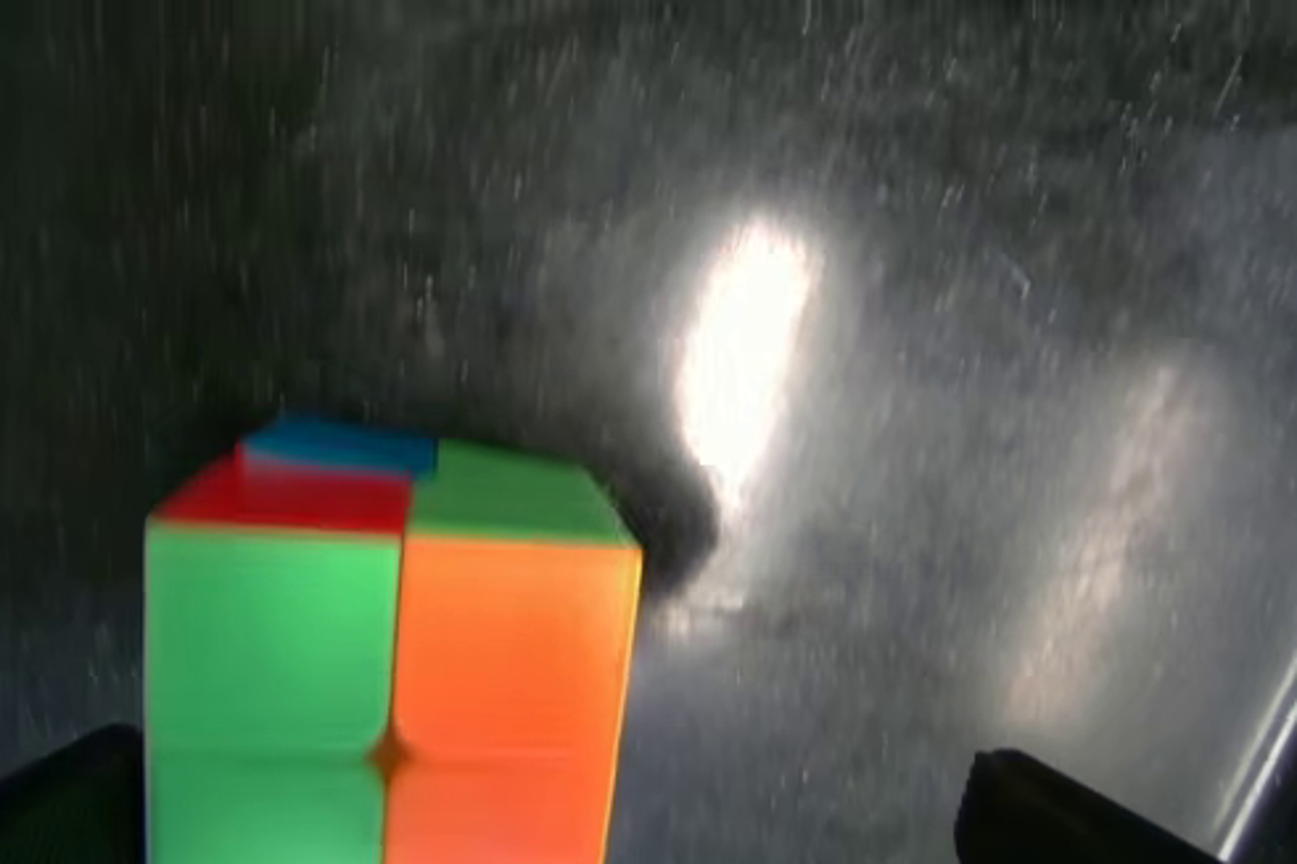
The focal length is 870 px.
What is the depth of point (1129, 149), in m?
0.146
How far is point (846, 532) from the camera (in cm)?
15.5
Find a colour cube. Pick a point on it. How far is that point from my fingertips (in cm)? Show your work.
Where the fingertips would meet: at (571, 749), depth ~ 9.9 cm
Colour cube: at (389, 701), depth ~ 9.5 cm
Forward = object depth - fingertip depth = 9.5 - 9.9 = -0.4 cm
Right of the fingertips ~ -2.0 cm
Down from the fingertips ~ -0.7 cm
Straight-line distance = sqrt(forward**2 + right**2 + down**2) = sqrt((-0.4)**2 + (-2.0)**2 + (-0.7)**2) = 2.2 cm
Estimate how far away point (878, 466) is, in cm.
15.3
